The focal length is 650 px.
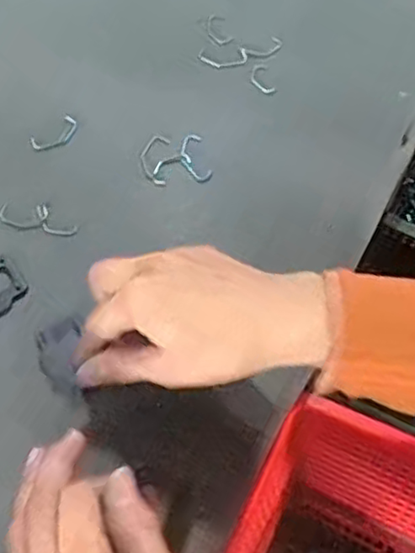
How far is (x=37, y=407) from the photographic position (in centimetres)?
37.7

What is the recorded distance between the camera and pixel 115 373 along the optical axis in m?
0.342

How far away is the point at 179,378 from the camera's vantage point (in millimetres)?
328

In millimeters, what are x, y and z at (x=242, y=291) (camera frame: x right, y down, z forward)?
(16, 7, 321)

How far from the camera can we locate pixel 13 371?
0.388 m

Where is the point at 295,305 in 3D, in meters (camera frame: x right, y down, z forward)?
(0.042, 0.013, 0.315)

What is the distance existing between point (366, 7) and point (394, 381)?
532 mm

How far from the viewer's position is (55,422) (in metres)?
0.373

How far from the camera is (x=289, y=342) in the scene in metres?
0.314

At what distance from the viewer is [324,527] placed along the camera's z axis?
47.6 cm

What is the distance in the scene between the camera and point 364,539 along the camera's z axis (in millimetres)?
474

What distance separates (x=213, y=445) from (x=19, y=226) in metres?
0.198

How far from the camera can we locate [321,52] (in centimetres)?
77.3

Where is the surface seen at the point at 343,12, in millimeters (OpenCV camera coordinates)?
(154, -300, 724)

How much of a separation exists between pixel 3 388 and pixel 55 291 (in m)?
0.069
